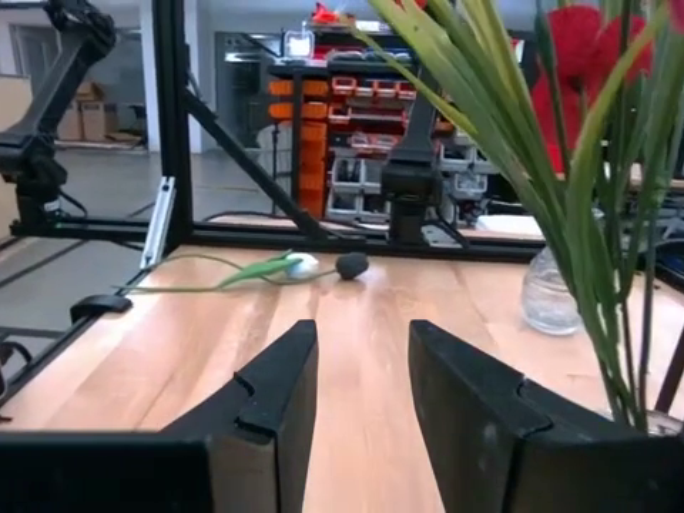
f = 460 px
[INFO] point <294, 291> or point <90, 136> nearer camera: point <294, 291>
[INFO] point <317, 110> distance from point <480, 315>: 7.0 ft
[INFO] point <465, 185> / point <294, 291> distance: 6.1 ft
